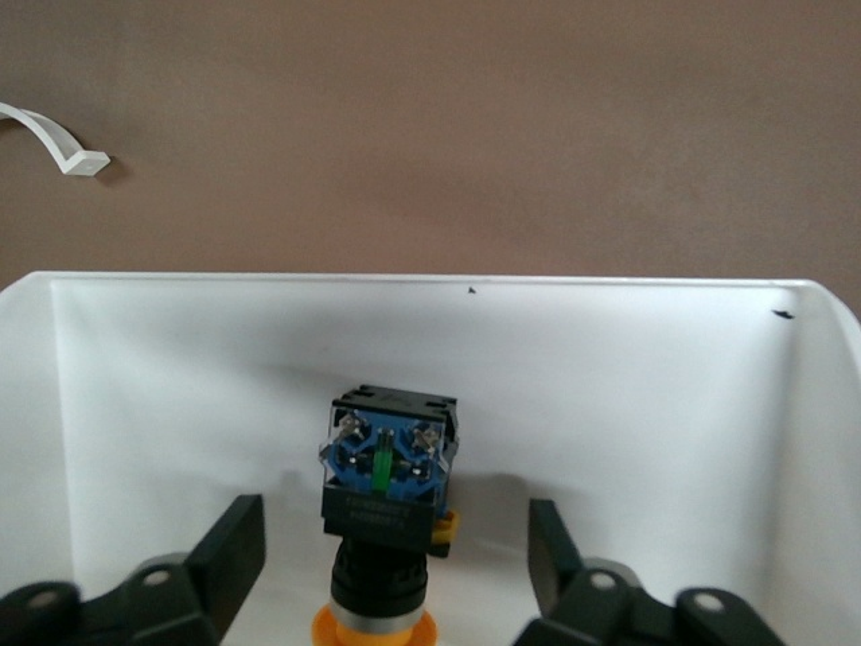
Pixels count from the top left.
**Fingertips: closer than 0.05 m to the yellow button near (384, 518)?**
yep

